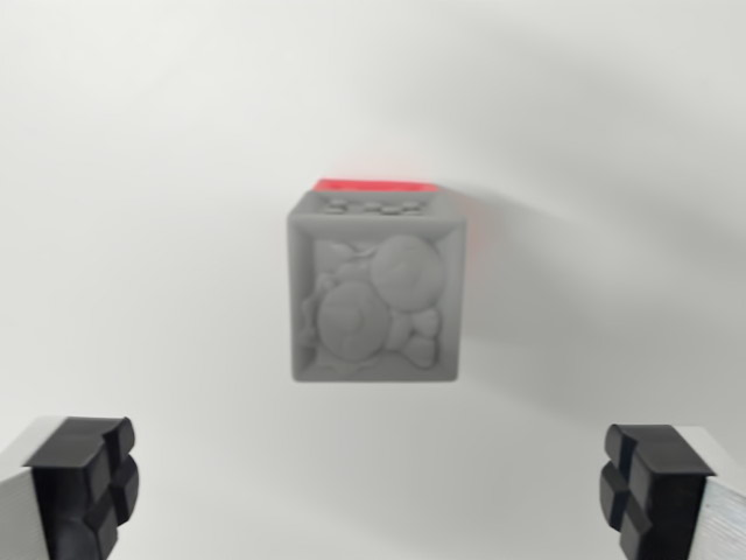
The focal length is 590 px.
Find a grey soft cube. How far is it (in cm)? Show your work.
Position in the image: (377, 250)
Opposite edges: (290, 280), (462, 280)
Apparent size = 462 - 290 = 172 px
Actual size: about 5.2 cm
Depth = focal length * actual size / apparent size = 590 * 5.2 / 172 = 17.8 cm
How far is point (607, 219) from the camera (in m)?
0.279
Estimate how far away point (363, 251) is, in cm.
17.9
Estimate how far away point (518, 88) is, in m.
0.262
